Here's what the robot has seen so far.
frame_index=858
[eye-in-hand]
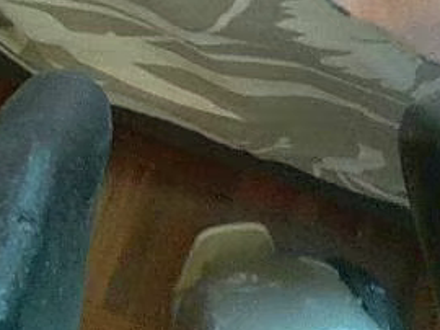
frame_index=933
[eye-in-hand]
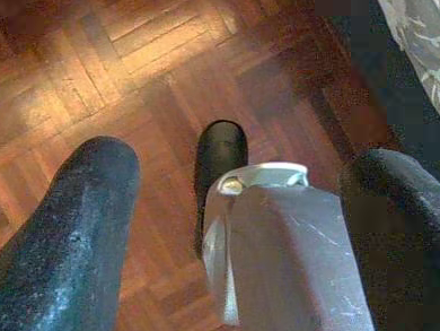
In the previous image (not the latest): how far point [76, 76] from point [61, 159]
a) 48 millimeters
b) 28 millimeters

b)

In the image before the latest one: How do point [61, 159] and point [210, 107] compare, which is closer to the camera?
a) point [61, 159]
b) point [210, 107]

a)

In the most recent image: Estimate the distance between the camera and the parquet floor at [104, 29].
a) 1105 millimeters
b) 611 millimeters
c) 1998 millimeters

b)

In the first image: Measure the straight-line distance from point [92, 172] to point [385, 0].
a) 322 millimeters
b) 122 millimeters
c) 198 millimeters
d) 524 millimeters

b)

